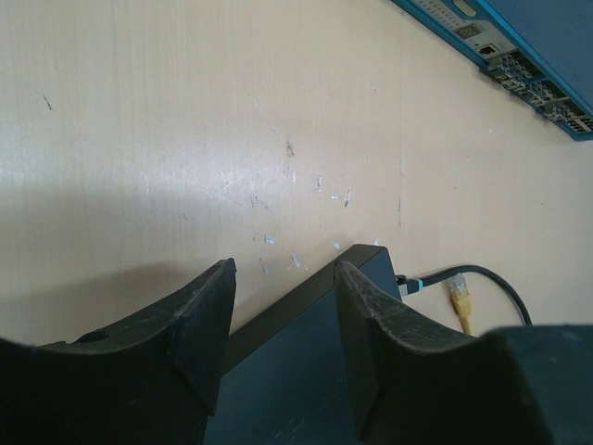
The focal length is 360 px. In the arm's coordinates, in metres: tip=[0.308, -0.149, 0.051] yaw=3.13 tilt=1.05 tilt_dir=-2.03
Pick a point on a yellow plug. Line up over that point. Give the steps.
Yellow plug: pixel (458, 287)
Spot straight below the gripper: (237, 260)
Error right in the picture ~ 0.209 m
Error up in the picture ~ -0.036 m
Picture right, in the arm's axes = (cos(yaw), sin(yaw)) = (cos(3.13), sin(3.13)) = (-1.000, 0.012)
Picture up, in the arm's axes = (-sin(yaw), cos(yaw)) = (-0.012, -1.000)
Move = error right * picture right + error up * picture up = 0.209 * (-1.000, 0.012) + (-0.036) * (-0.012, -1.000) = (-0.209, 0.039) m
Goal = tip + move = (0.308, -0.149) + (-0.209, 0.039) = (0.099, -0.110) m
Distance to move = sqrt((-0.209)**2 + 0.039**2) = 0.213 m
Lined up already (within 0.02 m)? 0.213 >= 0.02, so no
